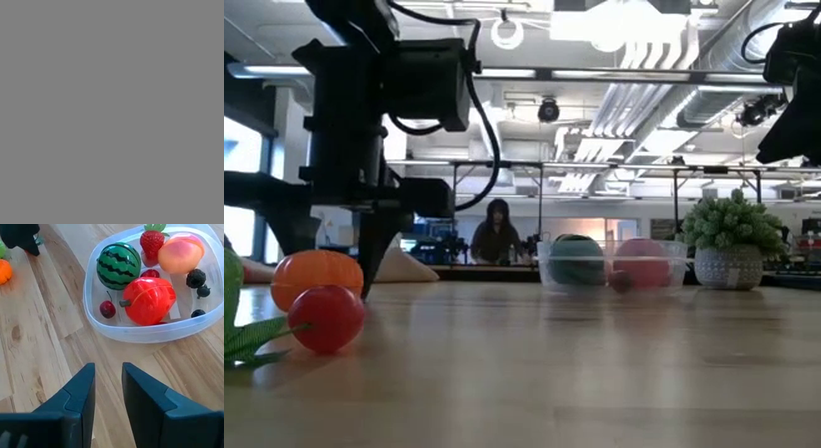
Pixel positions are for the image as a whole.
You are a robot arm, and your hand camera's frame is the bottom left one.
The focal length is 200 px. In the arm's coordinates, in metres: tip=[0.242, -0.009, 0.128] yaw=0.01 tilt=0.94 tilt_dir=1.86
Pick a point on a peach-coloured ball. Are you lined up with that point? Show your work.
Peach-coloured ball: at (178, 254)
Going straight down, the gripper lands at: (144, 414)
Gap right in the picture ~ 0.072 m
Gap up in the picture ~ 0.182 m
Picture right, in the arm's axes = (cos(yaw), sin(yaw)) = (cos(0.01), sin(0.01)) = (1.000, 0.010)
Picture up, in the arm's axes = (-sin(yaw), cos(yaw)) = (-0.010, 1.000)
Move = gap right * picture right + gap up * picture up = 0.072 * (1.000, 0.010) + 0.182 * (-0.010, 1.000) = (0.070, 0.183) m
Target = tip + move = (0.242, -0.009) + (0.070, 0.183) = (0.312, 0.174) m
Length of the move = sqrt(0.070**2 + 0.183**2) = 0.196 m
Lined up (within 0.02 m)? 0.196 >= 0.02, so no
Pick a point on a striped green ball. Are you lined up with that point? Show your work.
Striped green ball: at (118, 265)
Going straight down, the gripper lands at: (144, 414)
Gap right in the picture ~ -0.004 m
Gap up in the picture ~ 0.182 m
Picture right, in the arm's axes = (cos(yaw), sin(yaw)) = (cos(0.01), sin(0.01)) = (1.000, 0.010)
Picture up, in the arm's axes = (-sin(yaw), cos(yaw)) = (-0.010, 1.000)
Move = gap right * picture right + gap up * picture up = -0.004 * (1.000, 0.010) + 0.182 * (-0.010, 1.000) = (-0.006, 0.182) m
Target = tip + move = (0.242, -0.009) + (-0.006, 0.182) = (0.236, 0.173) m
Length of the move = sqrt((-0.006)**2 + 0.182**2) = 0.182 m
Lined up (within 0.02 m)? 0.182 >= 0.02, so no
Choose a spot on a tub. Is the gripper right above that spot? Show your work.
Tub: at (184, 301)
Going straight down, the gripper lands at: (144, 414)
Gap right in the picture ~ 0.071 m
Gap up in the picture ~ 0.140 m
Picture right, in the arm's axes = (cos(yaw), sin(yaw)) = (cos(0.01), sin(0.01)) = (1.000, 0.010)
Picture up, in the arm's axes = (-sin(yaw), cos(yaw)) = (-0.010, 1.000)
Move = gap right * picture right + gap up * picture up = 0.071 * (1.000, 0.010) + 0.140 * (-0.010, 1.000) = (0.070, 0.141) m
Target = tip + move = (0.242, -0.009) + (0.070, 0.141) = (0.312, 0.132) m
Length of the move = sqrt(0.070**2 + 0.141**2) = 0.157 m
Lined up (within 0.02 m)? 0.157 >= 0.02, so no
